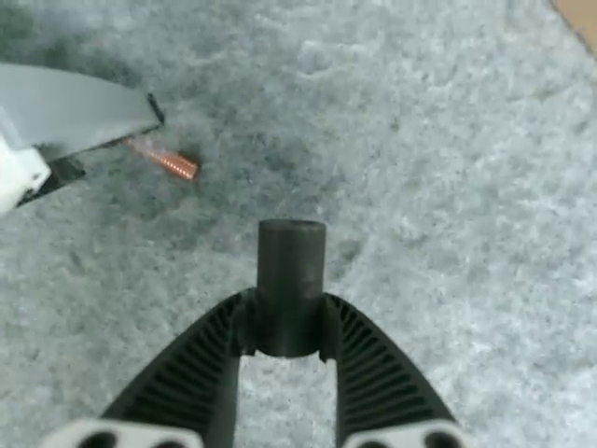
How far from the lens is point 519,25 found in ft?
0.587

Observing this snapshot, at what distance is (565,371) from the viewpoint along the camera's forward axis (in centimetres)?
16.8

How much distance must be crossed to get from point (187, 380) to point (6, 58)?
0.179 m

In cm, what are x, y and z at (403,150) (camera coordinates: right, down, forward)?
(4.0, -3.1, 17.7)

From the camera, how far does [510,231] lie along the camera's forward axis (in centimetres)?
17.3

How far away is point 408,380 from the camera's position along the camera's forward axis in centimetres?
9.2

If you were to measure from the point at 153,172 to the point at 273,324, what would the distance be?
98 mm

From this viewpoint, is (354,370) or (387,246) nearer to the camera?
(354,370)

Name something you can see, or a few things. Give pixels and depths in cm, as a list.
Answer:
- black sleeve [291,250]: 11.5 cm

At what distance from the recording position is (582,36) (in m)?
0.175

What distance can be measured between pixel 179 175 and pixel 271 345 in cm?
9.3

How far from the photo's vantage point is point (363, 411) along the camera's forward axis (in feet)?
0.276

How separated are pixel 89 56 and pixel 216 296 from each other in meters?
0.118

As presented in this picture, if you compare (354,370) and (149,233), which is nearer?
(354,370)

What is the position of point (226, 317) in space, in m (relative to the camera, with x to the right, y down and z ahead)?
(-0.022, 0.025, 0.112)

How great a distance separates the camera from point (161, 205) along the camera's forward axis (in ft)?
0.587

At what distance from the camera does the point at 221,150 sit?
0.589 ft
